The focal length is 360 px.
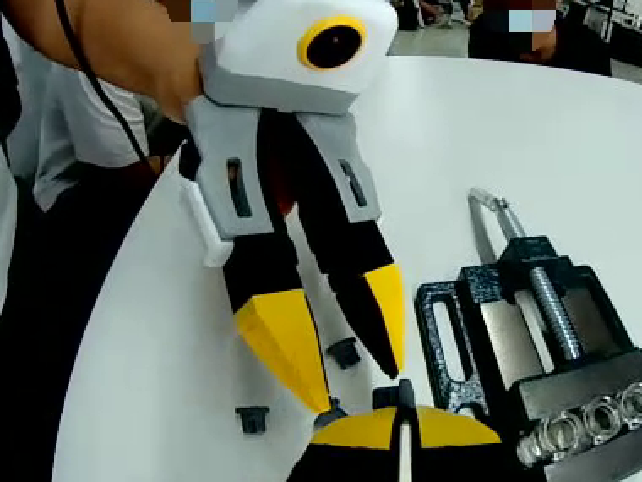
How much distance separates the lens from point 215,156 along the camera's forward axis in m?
0.131

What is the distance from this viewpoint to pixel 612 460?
0.091 m

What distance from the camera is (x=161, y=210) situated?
1.076 feet

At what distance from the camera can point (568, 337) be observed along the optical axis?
146 millimetres

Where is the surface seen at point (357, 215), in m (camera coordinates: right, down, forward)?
(0.016, -0.011, 0.161)

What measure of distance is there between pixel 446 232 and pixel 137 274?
0.254m

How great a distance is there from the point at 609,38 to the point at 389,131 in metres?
4.798

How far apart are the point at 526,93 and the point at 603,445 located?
1.686 feet

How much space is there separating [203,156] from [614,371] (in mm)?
206

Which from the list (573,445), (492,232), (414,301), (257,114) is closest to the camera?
(573,445)

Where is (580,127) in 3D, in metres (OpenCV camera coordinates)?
(0.338, -0.157, 0.367)

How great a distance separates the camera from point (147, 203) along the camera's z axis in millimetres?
340

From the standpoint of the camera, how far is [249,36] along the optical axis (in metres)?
0.115

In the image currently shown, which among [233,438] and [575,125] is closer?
[233,438]

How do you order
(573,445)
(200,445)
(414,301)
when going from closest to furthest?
1. (573,445)
2. (200,445)
3. (414,301)

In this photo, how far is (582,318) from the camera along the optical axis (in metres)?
0.162

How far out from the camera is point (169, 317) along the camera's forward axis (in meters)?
0.237

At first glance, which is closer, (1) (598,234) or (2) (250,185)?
(2) (250,185)

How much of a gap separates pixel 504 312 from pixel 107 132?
25.16 inches

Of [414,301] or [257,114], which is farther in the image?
[414,301]

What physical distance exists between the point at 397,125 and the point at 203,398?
0.338m

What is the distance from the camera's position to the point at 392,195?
299 mm

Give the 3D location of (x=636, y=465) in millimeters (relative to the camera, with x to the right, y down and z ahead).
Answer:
(127, 102, 84)
